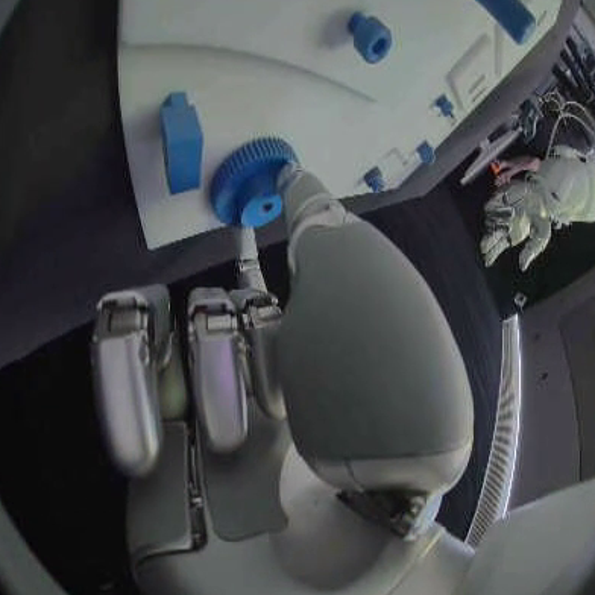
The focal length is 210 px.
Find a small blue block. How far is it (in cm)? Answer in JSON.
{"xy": [182, 135], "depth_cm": 5.2}
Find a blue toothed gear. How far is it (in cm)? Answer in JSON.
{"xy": [243, 192], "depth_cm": 11.3}
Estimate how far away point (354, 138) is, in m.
0.155
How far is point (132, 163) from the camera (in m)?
0.070
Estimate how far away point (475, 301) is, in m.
1.507
